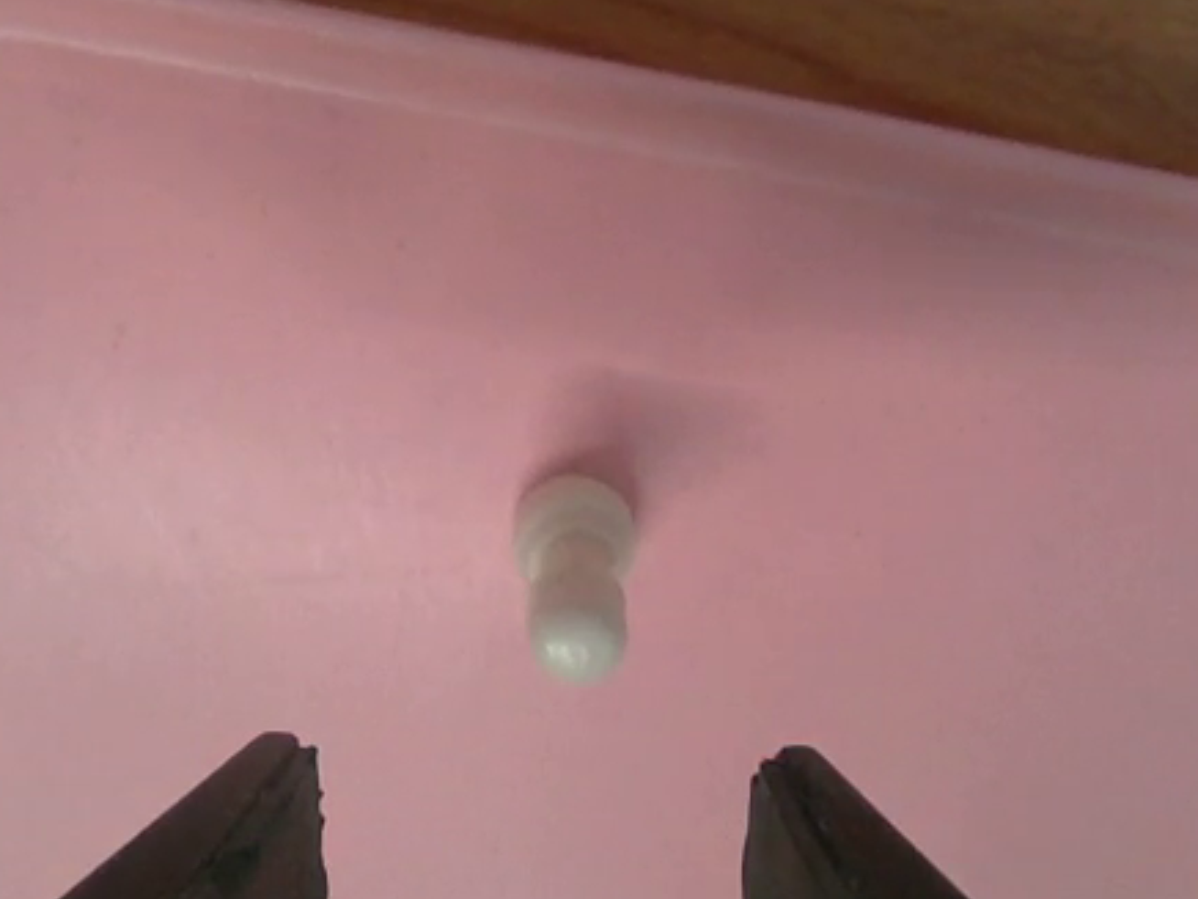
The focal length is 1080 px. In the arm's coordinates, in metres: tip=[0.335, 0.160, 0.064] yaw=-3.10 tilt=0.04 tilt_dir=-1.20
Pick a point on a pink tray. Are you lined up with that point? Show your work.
Pink tray: pixel (155, 320)
Going straight down, the gripper lands at: (548, 647)
Offset right in the picture ≈ -0.049 m
Offset up in the picture ≈ 0.028 m
Picture right, in the arm's axes = (cos(yaw), sin(yaw)) = (cos(-3.10), sin(-3.10)) = (-0.999, -0.042)
Picture up, in the arm's axes = (-sin(yaw), cos(yaw)) = (0.042, -0.999)
Move = offset right × picture right + offset up × picture up = -0.049 × (-0.999, -0.042) + 0.028 × (0.042, -0.999) = (0.050, -0.026) m
Goal = tip + move = (0.335, 0.160) + (0.050, -0.026) = (0.385, 0.134) m
Length of the move = √(0.050² + (-0.026)²) = 0.056 m
Lined up (within 0.02 m)? 0.056 ≥ 0.02, so no
